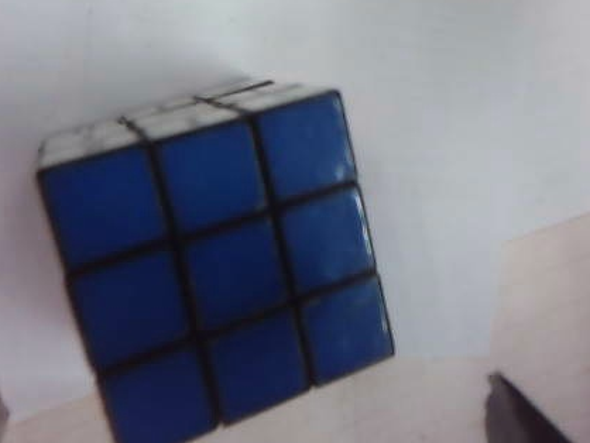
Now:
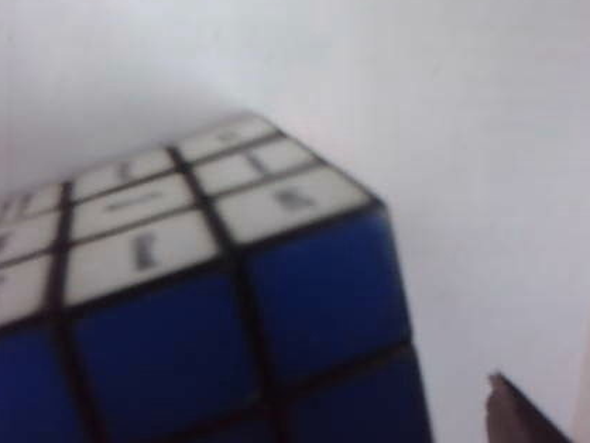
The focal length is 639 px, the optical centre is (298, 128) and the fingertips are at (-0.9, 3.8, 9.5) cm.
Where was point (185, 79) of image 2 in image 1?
[205, 50]
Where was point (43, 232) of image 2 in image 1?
[116, 131]
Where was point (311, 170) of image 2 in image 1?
[293, 88]
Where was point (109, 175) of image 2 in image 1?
[152, 109]
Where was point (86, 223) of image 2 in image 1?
[147, 121]
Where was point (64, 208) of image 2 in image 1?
[125, 123]
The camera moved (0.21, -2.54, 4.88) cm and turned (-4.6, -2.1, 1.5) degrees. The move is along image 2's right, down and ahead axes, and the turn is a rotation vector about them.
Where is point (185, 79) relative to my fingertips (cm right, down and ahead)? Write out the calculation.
Match in image 1: (205, 50)
Lens distortion: small
Without the rotation = (205, 50) rotated by (4.6, 2.1, -1.5) degrees = (225, 0)
Disparity in y = 0 − 79 = -79 px
Pixels from centre = 0 − 128 = -128 px
Depth = (focal length × move down − pixels from centre × move ahead) ÷ disparity = (639 × (-2.54) − (-128) × 4.88) ÷ (-79) = (-1623.06 − (-624.64)) ÷ (-79) = -998.42 ÷ (-79) = 12.6 cm
Right of the camera = (x − centre x) × depth ÷ focal length = (185 − 298) × 12.6 ÷ 639 = -2.2 cm
Down from the camera = (y − centre y) × depth ÷ focal length = (79 − 128) × 12.6 ÷ 639 = -1.0 cm
Offset = (right, down, depth) − fingertips = (-2.2, -1.0, 12.6) − (-0.9, 3.8, 9.5) = (-1.3, -4.8, 3.1) cm
If I closed now, would that point be between the fingertips? no
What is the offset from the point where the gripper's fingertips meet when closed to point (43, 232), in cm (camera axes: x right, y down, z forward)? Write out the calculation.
Match in image 1: (116, 131)
Lens distortion: small
Without the rotation = (116, 131) rotated by (4.6, 2.1, -1.5) degrees = (140, 84)
Disparity in y = 84 − 232 = -148 px
Pixels from centre = 84 − 128 = -44 px
Depth = (focal length × move down − pixels from centre × move ahead) ÷ disparity = (639 × (-2.54) − (-44) × 4.88) ÷ (-148) = (-1623.06 − (-214.72)) ÷ (-148) = -1408.34 ÷ (-148) = 9.5 cm
Right of the camera = (x − centre x) × depth ÷ focal length = (43 − 298) × 9.5 ÷ 639 = -3.8 cm
Down from the camera = (y − centre y) × depth ÷ focal length = (232 − 128) × 9.5 ÷ 639 = 1.5 cm
Offset = (right, down, depth) − fingertips = (-3.8, 1.5, 9.5) − (-0.9, 3.8, 9.5) = (-2.9, -2.3, 0.0) cm
If I closed now, would that point be between the fingertips? no
